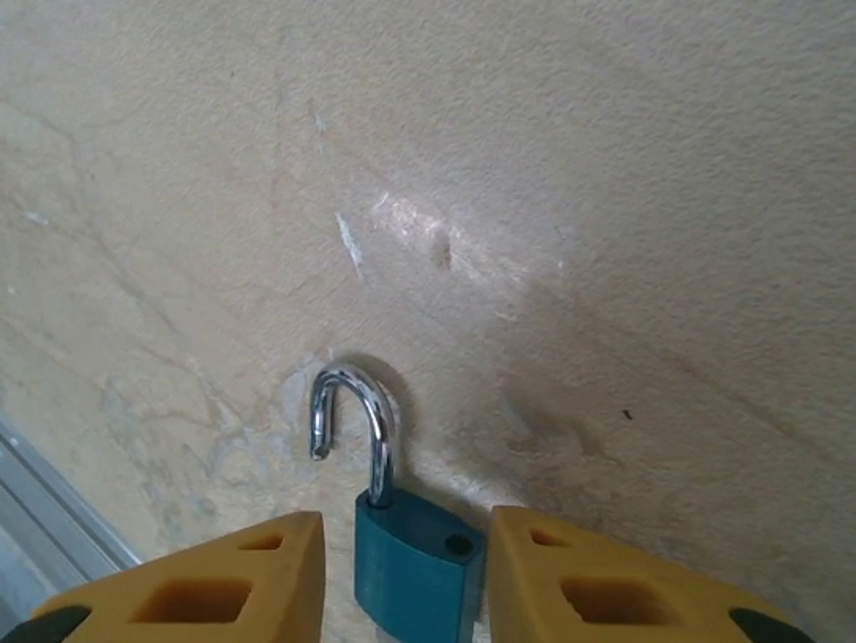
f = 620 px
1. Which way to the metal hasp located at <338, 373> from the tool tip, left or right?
left
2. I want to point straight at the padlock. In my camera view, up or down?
down
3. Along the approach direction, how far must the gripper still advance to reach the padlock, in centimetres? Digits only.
0.7
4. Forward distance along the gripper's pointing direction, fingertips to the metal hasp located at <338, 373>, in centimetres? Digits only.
2.8
